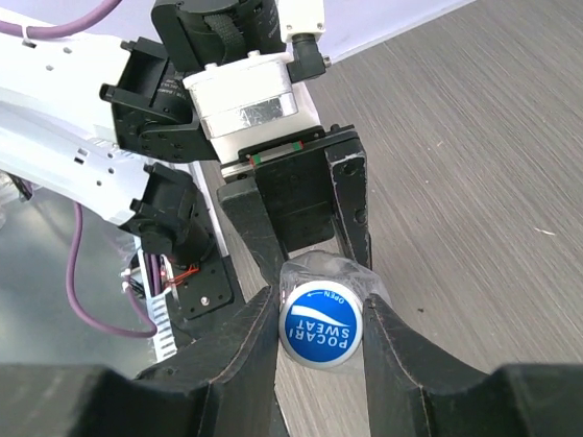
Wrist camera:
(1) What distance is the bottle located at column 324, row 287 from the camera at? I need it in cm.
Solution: 13.5 cm.
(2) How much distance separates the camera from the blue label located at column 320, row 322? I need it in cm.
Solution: 13.3 cm.
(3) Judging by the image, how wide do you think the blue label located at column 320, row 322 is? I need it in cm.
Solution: 2.3 cm.
